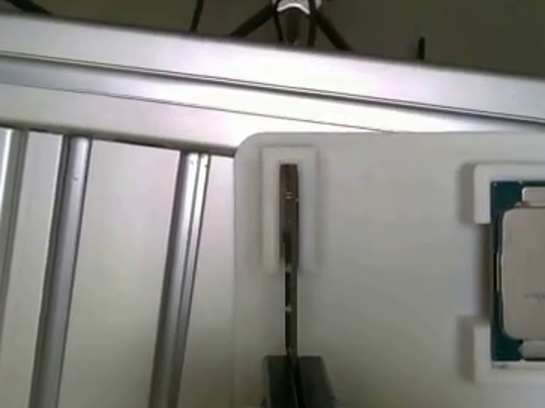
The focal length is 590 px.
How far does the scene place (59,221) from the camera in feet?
0.64

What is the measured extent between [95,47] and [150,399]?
4.66 inches

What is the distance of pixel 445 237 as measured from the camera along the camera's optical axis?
185 millimetres

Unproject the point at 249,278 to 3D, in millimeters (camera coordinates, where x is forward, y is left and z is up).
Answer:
(190, 7, -23)

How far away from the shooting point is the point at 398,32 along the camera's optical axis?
1034 mm

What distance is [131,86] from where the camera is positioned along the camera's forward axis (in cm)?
19.2

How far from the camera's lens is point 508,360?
0.18m

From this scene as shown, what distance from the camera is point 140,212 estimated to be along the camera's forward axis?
19.5 centimetres

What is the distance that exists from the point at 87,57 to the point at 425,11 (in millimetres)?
954

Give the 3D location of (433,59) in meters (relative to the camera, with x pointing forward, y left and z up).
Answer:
(1.032, -0.283, 0.256)

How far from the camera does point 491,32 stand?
103.6cm

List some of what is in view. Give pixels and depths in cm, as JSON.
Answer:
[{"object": "ram", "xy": [289, 236], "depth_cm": 18.0}, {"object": "white tray", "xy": [403, 282], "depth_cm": 18.6}]

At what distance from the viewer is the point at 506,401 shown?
18.6 centimetres

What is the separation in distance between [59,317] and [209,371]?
0.05 metres

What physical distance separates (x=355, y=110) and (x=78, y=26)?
9.6 cm
